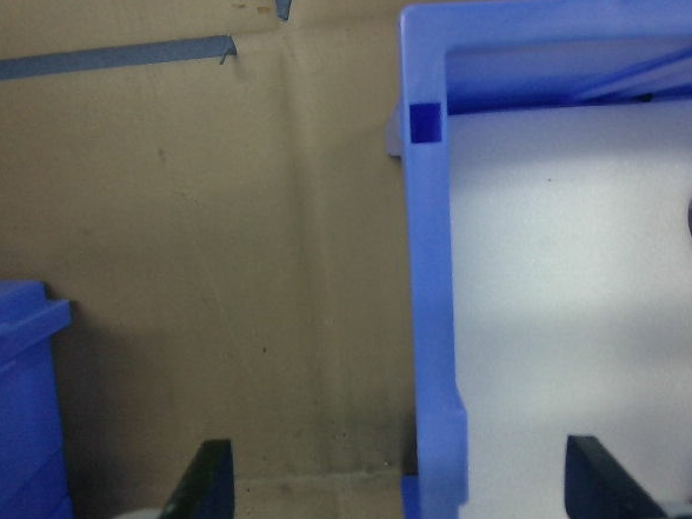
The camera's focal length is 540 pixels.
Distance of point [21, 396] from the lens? 26.0 centimetres
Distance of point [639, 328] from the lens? 26.2 centimetres
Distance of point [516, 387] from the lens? 26.9 centimetres
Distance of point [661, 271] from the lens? 25.7 centimetres
